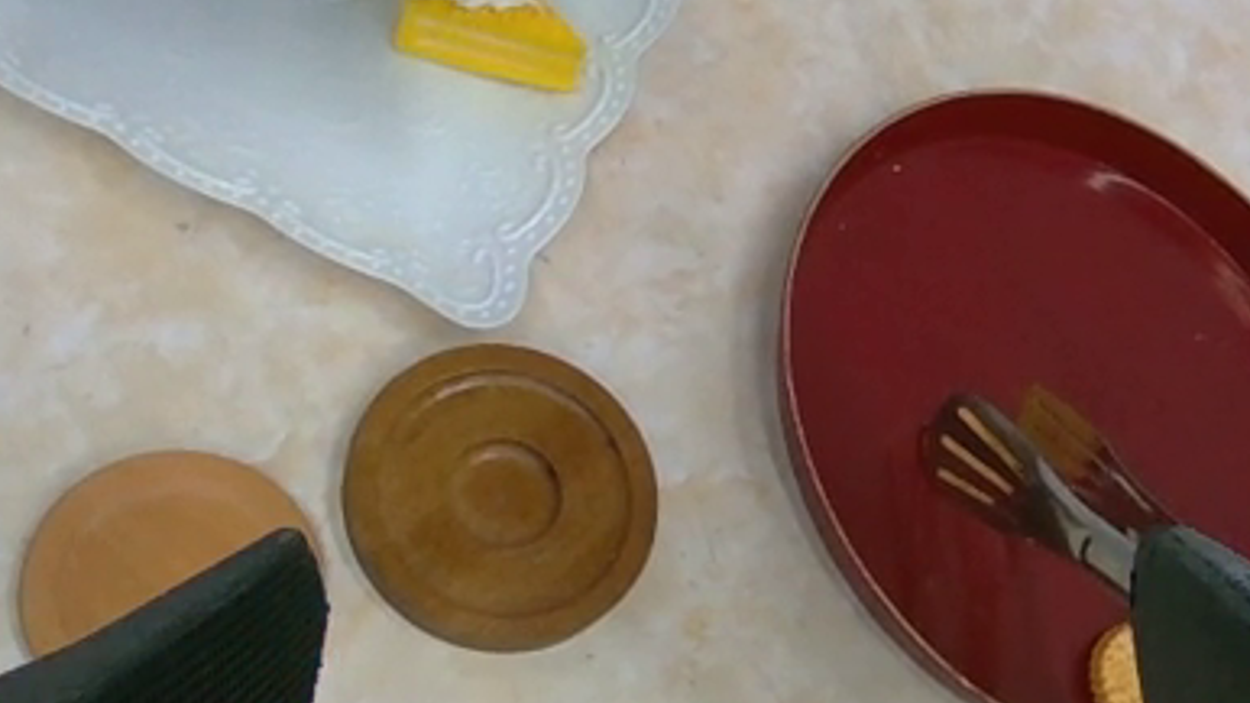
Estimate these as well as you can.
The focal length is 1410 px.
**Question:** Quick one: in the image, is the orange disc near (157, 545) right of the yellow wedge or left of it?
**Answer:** left

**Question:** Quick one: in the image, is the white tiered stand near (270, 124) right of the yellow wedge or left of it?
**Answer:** left

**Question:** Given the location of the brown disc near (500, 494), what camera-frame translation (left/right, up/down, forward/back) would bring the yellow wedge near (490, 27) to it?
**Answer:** right 1.2 cm / down 17.4 cm / back 4.8 cm

